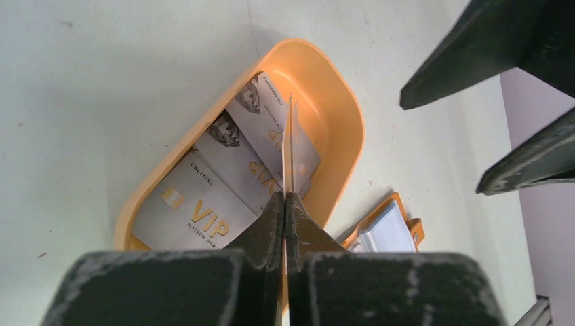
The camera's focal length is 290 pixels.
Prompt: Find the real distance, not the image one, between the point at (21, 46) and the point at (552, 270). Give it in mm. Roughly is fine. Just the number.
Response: 900

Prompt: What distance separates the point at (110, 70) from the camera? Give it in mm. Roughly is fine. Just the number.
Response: 162

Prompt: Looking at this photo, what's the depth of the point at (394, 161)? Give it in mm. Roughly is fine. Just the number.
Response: 331

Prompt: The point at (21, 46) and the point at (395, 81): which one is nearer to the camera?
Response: point at (21, 46)

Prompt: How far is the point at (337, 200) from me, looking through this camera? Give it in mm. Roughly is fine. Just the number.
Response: 199

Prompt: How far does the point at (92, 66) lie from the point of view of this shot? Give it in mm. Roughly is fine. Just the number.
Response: 157

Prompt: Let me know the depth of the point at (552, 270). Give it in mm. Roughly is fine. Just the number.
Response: 626

